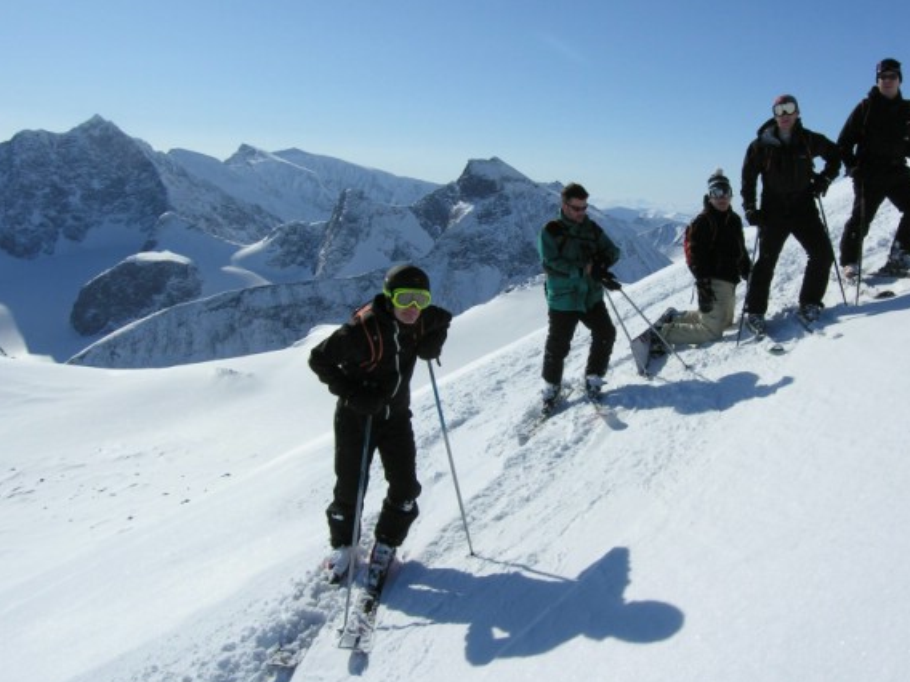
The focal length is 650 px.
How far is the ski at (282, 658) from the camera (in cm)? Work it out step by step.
Edges: (267, 658), (302, 656)
Physical size ≈ 21.9 cm
Apparent size = √((302 − 267)² + (658 − 656)²) = 35 px
Distance = focal length × physical size ÷ apparent size = 650 × 21.9 ÷ 35 = 406.7 cm
